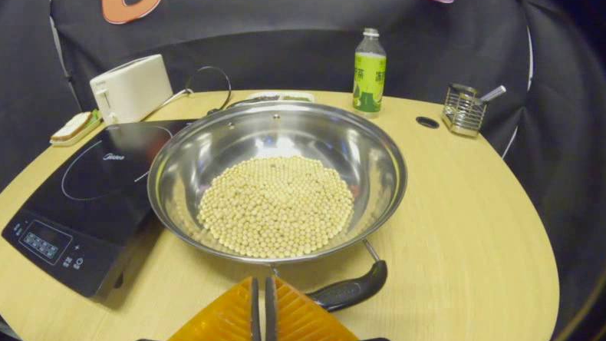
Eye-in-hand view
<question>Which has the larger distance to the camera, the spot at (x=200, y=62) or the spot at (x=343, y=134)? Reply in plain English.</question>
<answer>the spot at (x=200, y=62)</answer>
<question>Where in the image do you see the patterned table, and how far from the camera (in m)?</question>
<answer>I can't spot any patterned table.</answer>
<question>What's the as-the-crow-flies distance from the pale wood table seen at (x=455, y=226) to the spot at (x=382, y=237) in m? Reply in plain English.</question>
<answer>It's about 0.109 meters.</answer>
